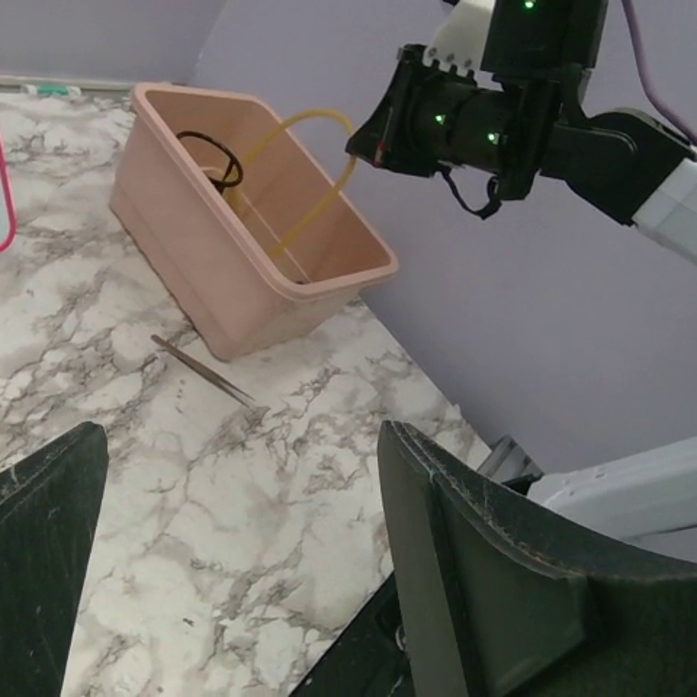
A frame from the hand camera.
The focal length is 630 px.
the pink bin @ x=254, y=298 along-axis offset from the gripper tips: 34.1 cm.
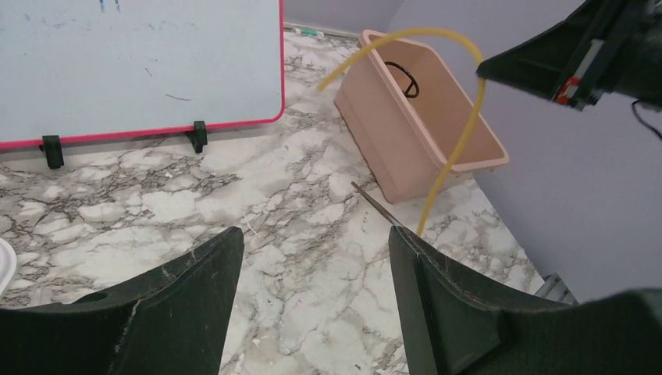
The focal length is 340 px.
the pink bin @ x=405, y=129 along-axis offset from the gripper tips: 32.1 cm.
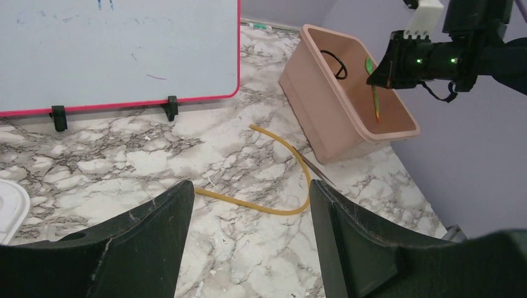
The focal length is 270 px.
the amber rubber tube along-axis offset from the gripper tips: 13.8 cm.
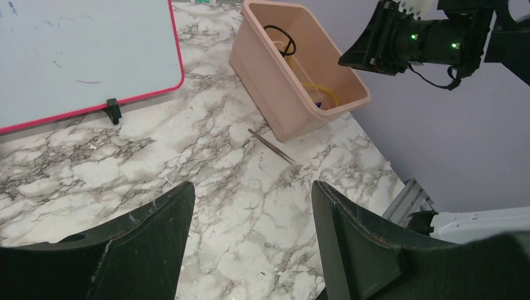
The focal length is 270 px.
the pink bin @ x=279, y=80 along-axis offset from the gripper tips: 35.9 cm.
